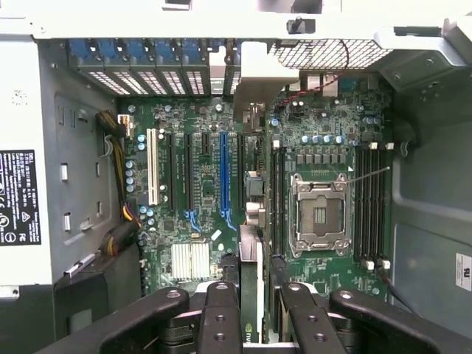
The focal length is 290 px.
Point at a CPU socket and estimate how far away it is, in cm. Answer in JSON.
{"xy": [318, 204], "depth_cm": 34.9}
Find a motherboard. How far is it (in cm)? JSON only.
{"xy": [305, 167], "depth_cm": 34.8}
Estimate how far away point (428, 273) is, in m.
0.298
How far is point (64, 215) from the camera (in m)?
0.217
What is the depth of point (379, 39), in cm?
20.5
